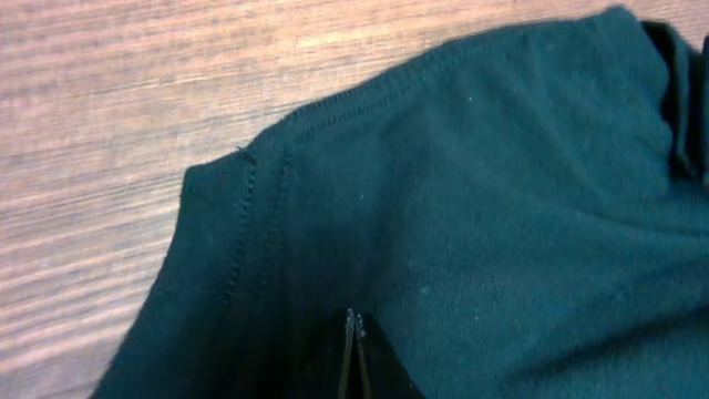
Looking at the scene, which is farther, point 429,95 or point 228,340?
point 429,95

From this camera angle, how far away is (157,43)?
130 mm

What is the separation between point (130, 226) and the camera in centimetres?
10.5

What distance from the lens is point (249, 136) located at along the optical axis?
0.12m

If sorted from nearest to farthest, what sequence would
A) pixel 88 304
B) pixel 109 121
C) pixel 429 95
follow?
1. pixel 88 304
2. pixel 109 121
3. pixel 429 95

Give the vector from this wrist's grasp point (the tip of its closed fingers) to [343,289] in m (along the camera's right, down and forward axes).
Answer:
(-0.003, -0.006, 0.015)

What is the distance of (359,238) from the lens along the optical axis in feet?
0.38

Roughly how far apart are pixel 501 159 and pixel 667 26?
11.3 centimetres

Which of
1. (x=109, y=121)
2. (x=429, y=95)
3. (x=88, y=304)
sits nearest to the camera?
(x=88, y=304)

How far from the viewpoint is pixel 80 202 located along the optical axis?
106 mm

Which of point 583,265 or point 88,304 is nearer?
point 88,304

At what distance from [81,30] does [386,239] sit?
13.2 centimetres

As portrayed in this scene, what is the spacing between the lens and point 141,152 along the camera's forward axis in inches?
4.49

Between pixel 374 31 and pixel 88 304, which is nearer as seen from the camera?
pixel 88 304

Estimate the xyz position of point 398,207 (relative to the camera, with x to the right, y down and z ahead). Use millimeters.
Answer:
(14, 2, 121)

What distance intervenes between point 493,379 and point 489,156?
0.07 meters

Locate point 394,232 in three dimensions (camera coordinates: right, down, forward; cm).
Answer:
(1.3, 1.0, 11.8)

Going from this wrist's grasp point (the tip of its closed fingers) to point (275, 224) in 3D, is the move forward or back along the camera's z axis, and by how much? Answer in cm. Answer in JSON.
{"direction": "forward", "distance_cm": 1.7}

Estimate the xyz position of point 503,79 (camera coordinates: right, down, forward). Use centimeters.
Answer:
(5.9, -4.9, 14.4)

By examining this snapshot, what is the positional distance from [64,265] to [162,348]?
0.04 m

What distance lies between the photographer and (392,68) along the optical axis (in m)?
0.14

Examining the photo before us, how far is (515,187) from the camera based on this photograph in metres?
0.13

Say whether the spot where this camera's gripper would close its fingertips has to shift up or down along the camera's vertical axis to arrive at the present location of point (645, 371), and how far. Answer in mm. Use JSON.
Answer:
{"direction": "down", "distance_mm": 21}

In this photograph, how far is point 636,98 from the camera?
15.3cm

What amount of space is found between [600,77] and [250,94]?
14.6 centimetres

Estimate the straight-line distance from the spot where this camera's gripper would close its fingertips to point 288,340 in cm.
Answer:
2.2

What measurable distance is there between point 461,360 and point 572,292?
0.05m
